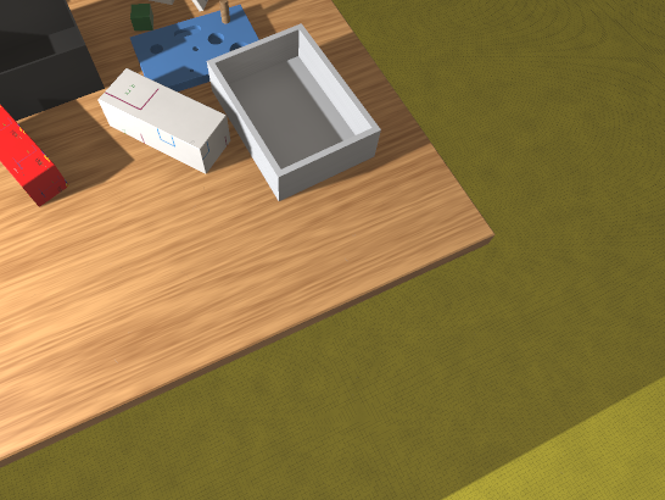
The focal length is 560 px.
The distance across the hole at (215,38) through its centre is 2.2 cm.
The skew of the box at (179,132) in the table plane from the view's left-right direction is 28 deg.
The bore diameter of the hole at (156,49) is 1.7 cm.
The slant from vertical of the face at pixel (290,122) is 90 deg.
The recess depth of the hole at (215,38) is 1.0 cm.
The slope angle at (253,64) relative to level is 90 deg.
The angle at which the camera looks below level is 66 deg.
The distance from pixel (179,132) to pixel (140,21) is 22.5 cm.
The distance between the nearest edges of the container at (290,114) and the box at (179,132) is 1.3 cm.
